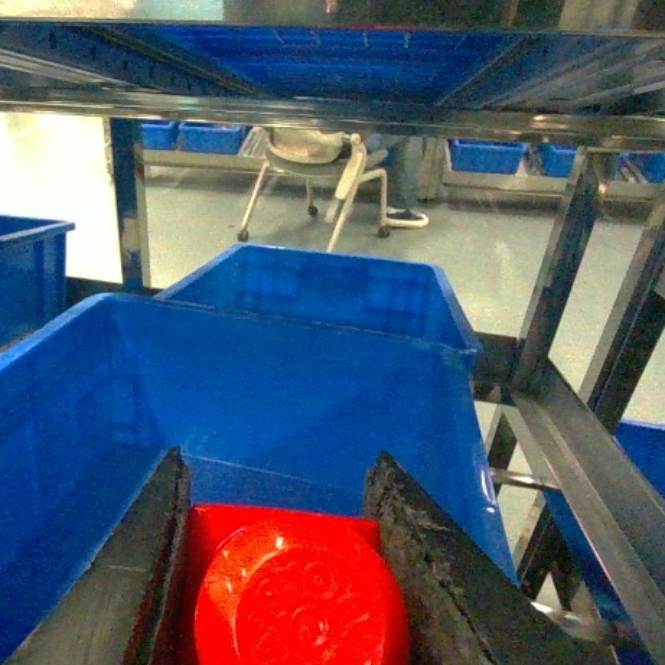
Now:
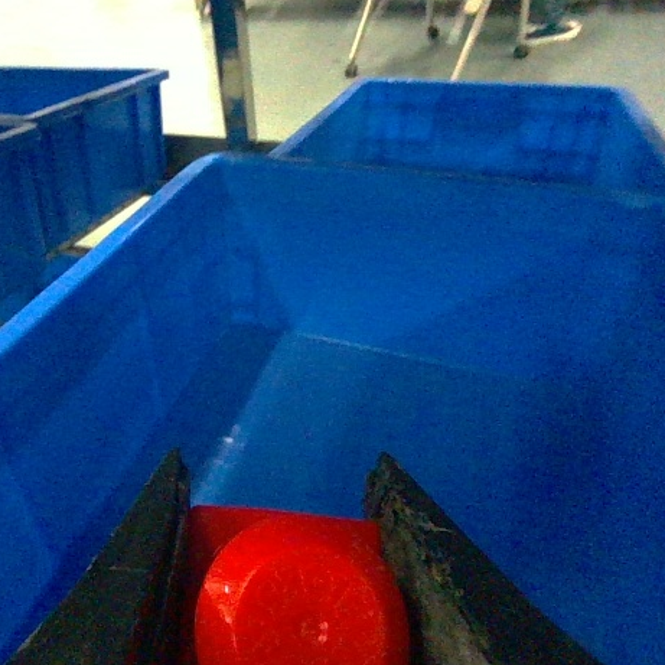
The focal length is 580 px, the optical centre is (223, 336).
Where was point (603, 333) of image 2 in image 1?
[415, 450]
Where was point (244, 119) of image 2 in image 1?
[139, 268]
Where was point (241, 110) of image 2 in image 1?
[137, 260]
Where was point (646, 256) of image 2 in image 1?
[436, 386]
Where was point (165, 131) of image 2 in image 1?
[67, 275]
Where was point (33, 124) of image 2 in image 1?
out of view
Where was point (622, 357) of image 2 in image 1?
[428, 467]
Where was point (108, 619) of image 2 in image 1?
on the gripper
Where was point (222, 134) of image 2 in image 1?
[120, 280]
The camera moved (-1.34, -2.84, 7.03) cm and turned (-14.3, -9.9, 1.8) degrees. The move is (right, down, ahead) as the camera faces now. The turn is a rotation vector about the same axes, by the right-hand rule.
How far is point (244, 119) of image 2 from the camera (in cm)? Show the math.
In image 1: (139, 268)
Lens distortion: small
Without the rotation = (139, 268) rotated by (14.3, 9.9, -1.8) degrees = (234, 116)
Disparity in x = 234 - 244 = -10 px
Pixels from centre = 234 - 223 = 11 px
Depth = (focal length × move right - pixels from centre × move ahead) / disparity = (580 × (-1.34) - 11 × 7.03) / (-10) = (-777.2 - 77.33) / (-10) = -854.53 / (-10) = 85.5 cm
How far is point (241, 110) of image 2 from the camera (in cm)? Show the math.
In image 1: (137, 260)
Lens distortion: small
Without the rotation = (137, 260) rotated by (14.3, 9.9, -1.8) degrees = (231, 107)
Disparity in x = 231 - 241 = -10 px
Pixels from centre = 231 - 223 = 8 px
Depth = (focal length × move right - pixels from centre × move ahead) / disparity = (580 × (-1.34) - 8 × 7.03) / (-10) = (-777.2 - 56.24) / (-10) = -833.44 / (-10) = 83.3 cm
